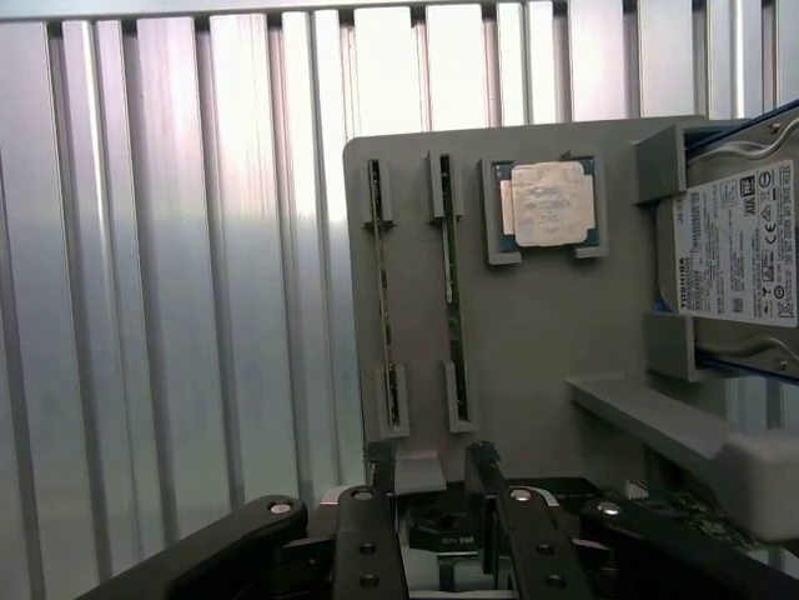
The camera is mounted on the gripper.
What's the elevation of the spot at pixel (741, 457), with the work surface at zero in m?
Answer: about 0.139 metres
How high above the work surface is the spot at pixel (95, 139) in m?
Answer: about 0.000 metres
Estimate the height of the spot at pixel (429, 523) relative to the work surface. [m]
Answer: about 0.072 metres
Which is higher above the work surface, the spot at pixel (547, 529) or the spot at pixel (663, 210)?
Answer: the spot at pixel (547, 529)
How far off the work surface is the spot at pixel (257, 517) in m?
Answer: about 0.184 metres
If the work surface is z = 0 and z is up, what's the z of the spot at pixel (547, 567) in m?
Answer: about 0.203 metres
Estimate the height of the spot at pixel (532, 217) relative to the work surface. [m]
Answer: about 0.022 metres
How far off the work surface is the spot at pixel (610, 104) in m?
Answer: about 0.000 metres
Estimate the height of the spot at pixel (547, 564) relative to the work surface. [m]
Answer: about 0.202 metres
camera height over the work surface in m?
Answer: about 0.279 metres
